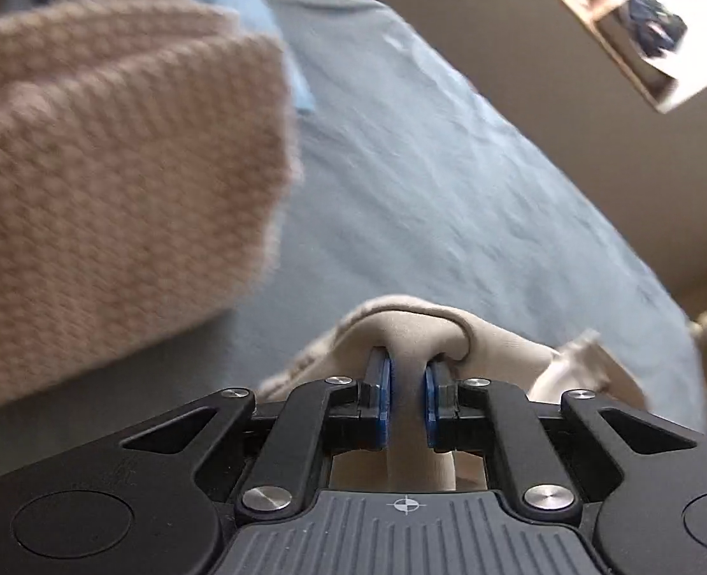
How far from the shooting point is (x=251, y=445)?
0.09m

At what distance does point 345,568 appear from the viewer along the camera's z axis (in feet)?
0.17

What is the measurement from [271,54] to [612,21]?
1383 mm

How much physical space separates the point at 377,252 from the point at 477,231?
0.17 meters

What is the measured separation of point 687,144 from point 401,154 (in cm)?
127.6

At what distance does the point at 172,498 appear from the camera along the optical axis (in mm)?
63

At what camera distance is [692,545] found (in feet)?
0.14

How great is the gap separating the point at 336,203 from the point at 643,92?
49.22 inches

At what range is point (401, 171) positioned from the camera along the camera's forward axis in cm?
56.4

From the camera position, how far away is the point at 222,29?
233 mm

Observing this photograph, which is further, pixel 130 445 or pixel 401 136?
pixel 401 136

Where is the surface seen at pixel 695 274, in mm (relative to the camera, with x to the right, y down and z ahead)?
(1363, -29, 1574)

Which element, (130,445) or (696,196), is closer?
(130,445)

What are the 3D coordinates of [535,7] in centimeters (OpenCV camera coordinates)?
(50.8, -80.2, 114.1)

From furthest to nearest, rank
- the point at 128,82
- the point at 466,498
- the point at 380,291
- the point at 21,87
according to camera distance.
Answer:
the point at 380,291
the point at 128,82
the point at 21,87
the point at 466,498

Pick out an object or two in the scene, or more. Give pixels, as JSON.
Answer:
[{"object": "sleeve cuff", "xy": [413, 332]}]

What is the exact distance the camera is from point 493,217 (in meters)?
0.63

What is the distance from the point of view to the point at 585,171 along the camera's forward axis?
1471 mm
